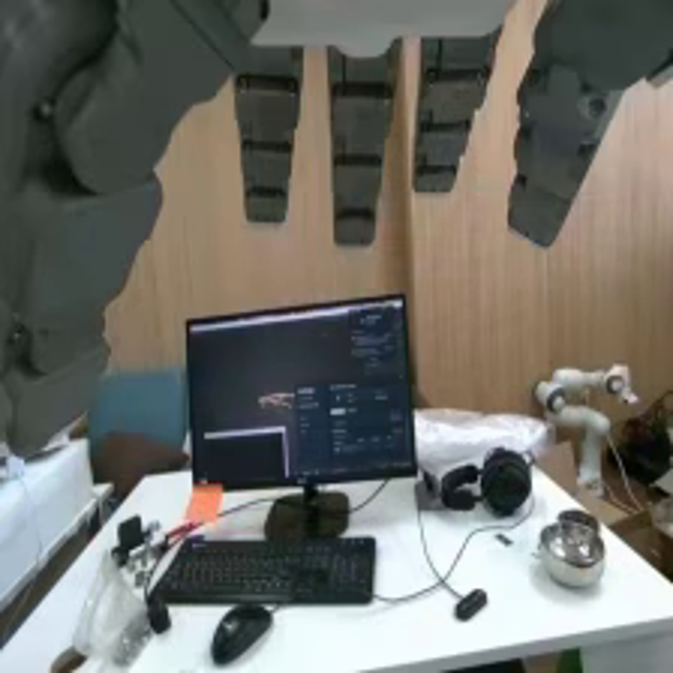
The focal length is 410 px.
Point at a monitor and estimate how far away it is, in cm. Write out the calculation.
Pixel: (307, 398)
Opposite edges: (189, 406), (411, 392)
Size in the image = sqrt((411 - 189)**2 + (406 - 392)**2) = 222 px
Real size ~ 53.9 cm
Distance = focal length * real size / size in the image = 410 * 53.9 / 222 = 99.5 cm
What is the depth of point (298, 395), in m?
0.990
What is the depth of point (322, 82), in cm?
265.7
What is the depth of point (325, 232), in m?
2.712
